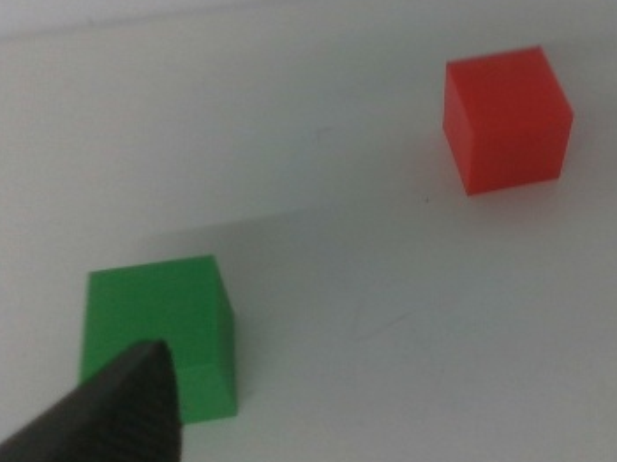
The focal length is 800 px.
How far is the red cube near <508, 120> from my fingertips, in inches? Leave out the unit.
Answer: 11
